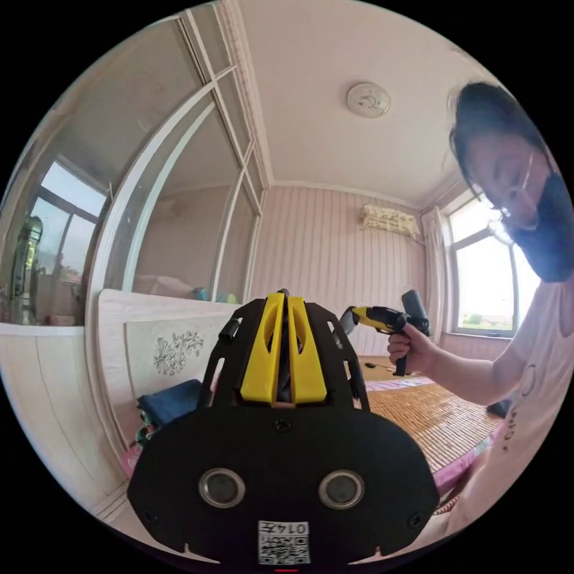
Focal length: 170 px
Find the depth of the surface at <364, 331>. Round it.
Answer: Approximately 262 centimetres.
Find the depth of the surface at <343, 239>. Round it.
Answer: Approximately 265 centimetres.
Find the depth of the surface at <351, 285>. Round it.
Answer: Approximately 263 centimetres.
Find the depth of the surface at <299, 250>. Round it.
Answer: Approximately 267 centimetres.
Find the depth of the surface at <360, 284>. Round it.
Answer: Approximately 262 centimetres.
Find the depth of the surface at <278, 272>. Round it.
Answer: Approximately 268 centimetres.
